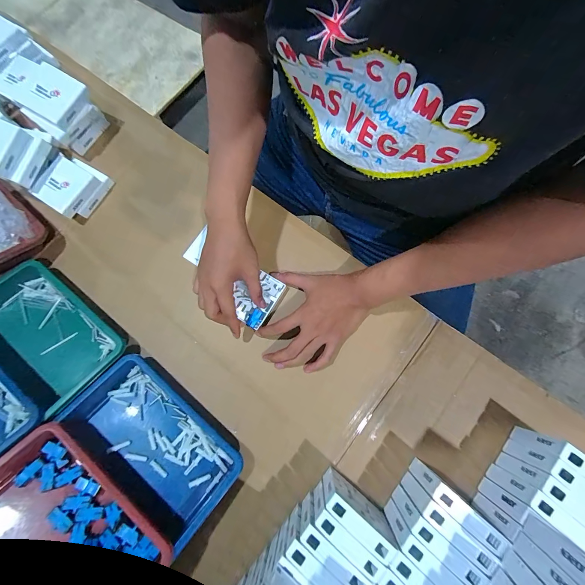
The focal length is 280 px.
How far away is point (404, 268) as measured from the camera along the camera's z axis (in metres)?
0.354

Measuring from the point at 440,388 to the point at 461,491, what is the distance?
134 mm

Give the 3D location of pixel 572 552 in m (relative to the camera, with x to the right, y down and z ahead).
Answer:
(0.250, 0.232, 0.251)

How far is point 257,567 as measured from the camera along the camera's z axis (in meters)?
0.356

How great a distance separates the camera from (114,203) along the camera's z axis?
0.521 m

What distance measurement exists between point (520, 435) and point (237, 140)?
0.549 metres

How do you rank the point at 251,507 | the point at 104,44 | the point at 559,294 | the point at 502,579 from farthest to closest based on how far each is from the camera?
the point at 104,44 → the point at 559,294 → the point at 251,507 → the point at 502,579

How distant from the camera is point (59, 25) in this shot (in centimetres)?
149.7

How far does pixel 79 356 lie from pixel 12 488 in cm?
16.8

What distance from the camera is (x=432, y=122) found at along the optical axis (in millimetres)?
213

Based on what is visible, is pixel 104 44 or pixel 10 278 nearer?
pixel 10 278

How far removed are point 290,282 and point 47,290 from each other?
16.19 inches

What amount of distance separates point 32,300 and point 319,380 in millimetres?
493

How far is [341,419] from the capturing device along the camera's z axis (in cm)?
42.3

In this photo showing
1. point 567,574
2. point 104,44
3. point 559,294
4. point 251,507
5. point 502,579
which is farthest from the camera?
point 104,44

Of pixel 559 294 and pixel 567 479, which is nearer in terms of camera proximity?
pixel 567 479

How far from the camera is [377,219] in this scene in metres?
0.431

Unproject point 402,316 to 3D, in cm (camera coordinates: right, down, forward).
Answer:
(17.7, 3.8, 45.1)

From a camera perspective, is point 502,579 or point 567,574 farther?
point 502,579

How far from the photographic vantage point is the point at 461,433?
0.407 m

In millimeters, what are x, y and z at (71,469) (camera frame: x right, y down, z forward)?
(-288, 231, 367)

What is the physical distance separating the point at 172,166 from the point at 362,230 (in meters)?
0.366

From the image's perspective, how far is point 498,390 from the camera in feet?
1.349
